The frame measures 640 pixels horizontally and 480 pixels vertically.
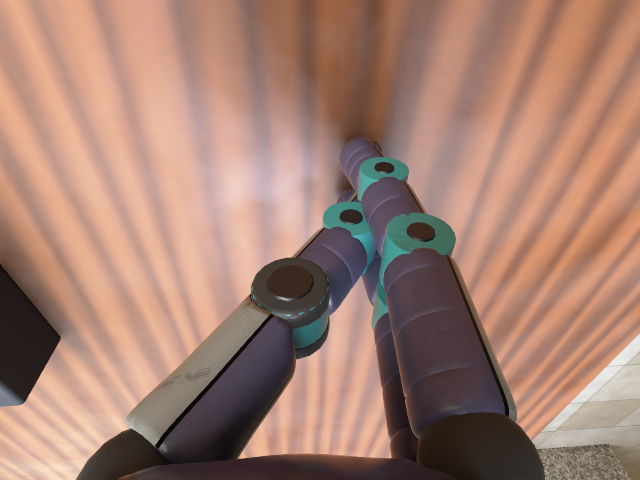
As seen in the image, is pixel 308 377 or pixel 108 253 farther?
pixel 308 377

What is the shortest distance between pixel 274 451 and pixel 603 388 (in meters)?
2.642

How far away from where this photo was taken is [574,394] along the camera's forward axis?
0.263 m

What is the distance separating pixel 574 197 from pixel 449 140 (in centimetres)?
6.3

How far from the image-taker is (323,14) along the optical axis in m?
0.096

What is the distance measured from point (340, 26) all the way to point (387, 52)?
0.016m

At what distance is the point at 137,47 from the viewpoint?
9.8 centimetres

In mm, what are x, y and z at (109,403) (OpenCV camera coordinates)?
(-135, 105, 227)

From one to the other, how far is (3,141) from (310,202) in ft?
0.332

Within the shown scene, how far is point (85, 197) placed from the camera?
5.03 inches

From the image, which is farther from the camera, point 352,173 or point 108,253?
point 108,253

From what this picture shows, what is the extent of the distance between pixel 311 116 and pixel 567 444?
3660 mm

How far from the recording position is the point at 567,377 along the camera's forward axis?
24.5 centimetres

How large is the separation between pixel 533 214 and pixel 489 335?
88mm

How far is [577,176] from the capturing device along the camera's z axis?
13.6 centimetres

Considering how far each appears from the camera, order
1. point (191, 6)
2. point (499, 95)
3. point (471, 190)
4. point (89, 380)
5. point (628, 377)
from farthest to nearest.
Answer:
1. point (628, 377)
2. point (89, 380)
3. point (471, 190)
4. point (499, 95)
5. point (191, 6)

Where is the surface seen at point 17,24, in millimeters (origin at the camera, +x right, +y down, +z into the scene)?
(-79, -57, 93)

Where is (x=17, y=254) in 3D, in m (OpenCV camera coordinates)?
(-0.122, 0.006, 0.143)

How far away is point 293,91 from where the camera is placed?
10.8 cm

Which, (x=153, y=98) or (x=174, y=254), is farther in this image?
(x=174, y=254)

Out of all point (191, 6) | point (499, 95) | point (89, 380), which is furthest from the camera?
point (89, 380)

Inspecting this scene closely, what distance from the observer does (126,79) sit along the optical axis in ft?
0.338

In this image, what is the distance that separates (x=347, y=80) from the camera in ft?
0.352
